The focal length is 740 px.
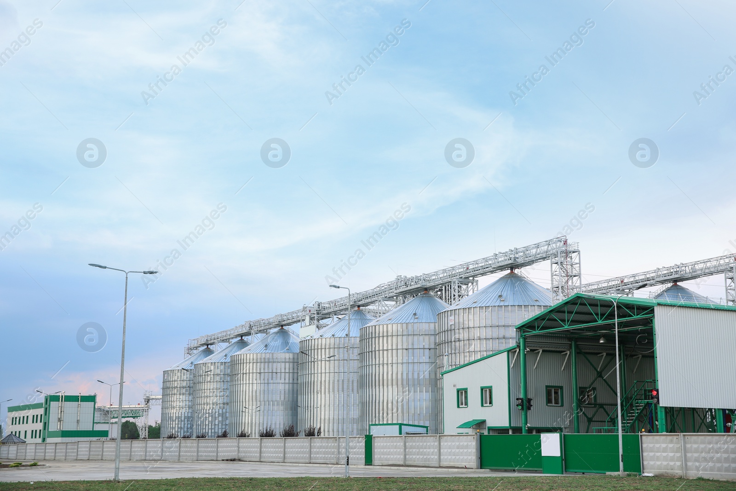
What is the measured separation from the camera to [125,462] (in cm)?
6338

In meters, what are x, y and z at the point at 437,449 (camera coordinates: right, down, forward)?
(4.23, 12.36, 44.84)

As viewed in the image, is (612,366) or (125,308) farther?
(612,366)

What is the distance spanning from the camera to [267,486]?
28.8m

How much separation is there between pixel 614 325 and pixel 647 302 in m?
6.80

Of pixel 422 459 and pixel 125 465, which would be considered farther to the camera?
pixel 125 465

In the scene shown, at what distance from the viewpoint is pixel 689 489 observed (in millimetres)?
25422

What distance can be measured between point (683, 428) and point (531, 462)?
36.8 feet

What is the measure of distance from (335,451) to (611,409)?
2009 cm

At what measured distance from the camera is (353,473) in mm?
39719

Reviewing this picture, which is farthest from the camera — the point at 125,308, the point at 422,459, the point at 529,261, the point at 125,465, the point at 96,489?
the point at 529,261

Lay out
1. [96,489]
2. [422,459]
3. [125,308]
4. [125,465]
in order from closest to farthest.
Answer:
1. [96,489]
2. [125,308]
3. [422,459]
4. [125,465]

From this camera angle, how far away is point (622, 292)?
7769 centimetres

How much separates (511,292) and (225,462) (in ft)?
93.0

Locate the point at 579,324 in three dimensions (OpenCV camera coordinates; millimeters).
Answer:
(14095, 5265, 49188)

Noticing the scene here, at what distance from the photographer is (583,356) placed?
53.1 m

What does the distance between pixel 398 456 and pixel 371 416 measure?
27.3 metres

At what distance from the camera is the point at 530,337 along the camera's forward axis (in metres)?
50.9

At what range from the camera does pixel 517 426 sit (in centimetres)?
5056

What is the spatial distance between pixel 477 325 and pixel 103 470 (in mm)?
32847

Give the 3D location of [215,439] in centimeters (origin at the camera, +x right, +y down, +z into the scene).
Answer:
(-1258, 1598, 6100)

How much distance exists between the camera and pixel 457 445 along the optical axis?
43.6 m

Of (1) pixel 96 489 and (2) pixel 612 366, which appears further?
(2) pixel 612 366
